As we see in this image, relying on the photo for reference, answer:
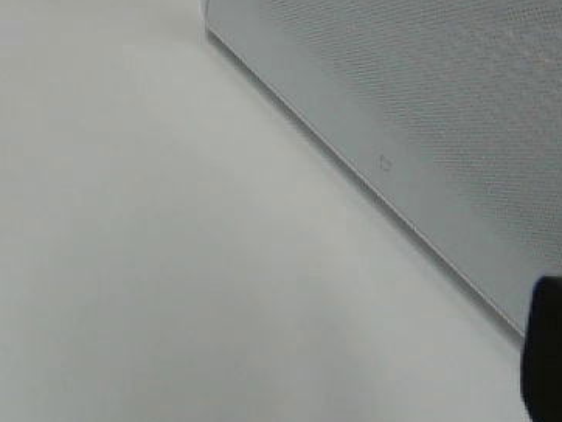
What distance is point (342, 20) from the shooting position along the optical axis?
393 mm

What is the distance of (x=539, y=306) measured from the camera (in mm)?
123

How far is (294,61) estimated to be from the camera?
1.460ft

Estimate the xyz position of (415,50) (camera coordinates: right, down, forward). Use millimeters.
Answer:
(62, -75, 357)

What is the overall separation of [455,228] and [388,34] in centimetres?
10.2

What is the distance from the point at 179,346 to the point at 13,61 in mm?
224

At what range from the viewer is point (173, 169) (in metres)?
0.441

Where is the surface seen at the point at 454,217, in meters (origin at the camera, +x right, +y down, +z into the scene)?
(0.085, 0.003, 0.388)

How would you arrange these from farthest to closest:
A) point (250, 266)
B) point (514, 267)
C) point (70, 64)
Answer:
point (70, 64) > point (250, 266) > point (514, 267)

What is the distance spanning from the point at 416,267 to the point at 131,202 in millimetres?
160

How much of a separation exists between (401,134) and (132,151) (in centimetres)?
15.7

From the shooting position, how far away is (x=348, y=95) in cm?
41.5

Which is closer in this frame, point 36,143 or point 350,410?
point 350,410

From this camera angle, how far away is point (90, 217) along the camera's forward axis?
414 millimetres

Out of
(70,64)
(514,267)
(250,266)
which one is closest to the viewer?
(514,267)

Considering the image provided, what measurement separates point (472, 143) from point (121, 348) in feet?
0.625

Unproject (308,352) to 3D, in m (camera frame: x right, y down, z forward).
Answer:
(0.013, 0.069, 0.386)

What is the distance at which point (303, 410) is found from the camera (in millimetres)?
369

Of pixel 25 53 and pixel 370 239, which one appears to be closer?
pixel 370 239

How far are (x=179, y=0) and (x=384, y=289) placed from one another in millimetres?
256

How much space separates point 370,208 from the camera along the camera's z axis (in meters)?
0.445

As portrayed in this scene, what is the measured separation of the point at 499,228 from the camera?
1.197 feet

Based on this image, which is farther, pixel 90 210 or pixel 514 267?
pixel 90 210
